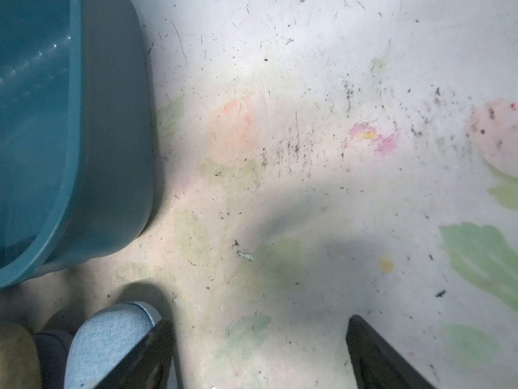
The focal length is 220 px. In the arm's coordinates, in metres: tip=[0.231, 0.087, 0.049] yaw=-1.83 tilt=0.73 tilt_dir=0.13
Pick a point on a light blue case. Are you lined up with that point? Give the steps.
Light blue case: at (109, 340)
Where the gripper would land if it went straight down: (275, 304)
Error right in the picture ~ -0.092 m
Error up in the picture ~ -0.020 m
Picture right, in the arm's axes = (cos(yaw), sin(yaw)) = (cos(-1.83), sin(-1.83)) = (-0.256, -0.967)
Picture up, in the arm's axes = (-sin(yaw), cos(yaw)) = (0.967, -0.256)
Move = error right * picture right + error up * picture up = -0.092 * (-0.256, -0.967) + (-0.020) * (0.967, -0.256) = (0.004, 0.094) m
Target = tip + move = (0.231, 0.087) + (0.004, 0.094) = (0.235, 0.181) m
Distance to move = sqrt(0.004**2 + 0.094**2) = 0.094 m
Lined up (within 0.02 m)? 0.094 >= 0.02, so no
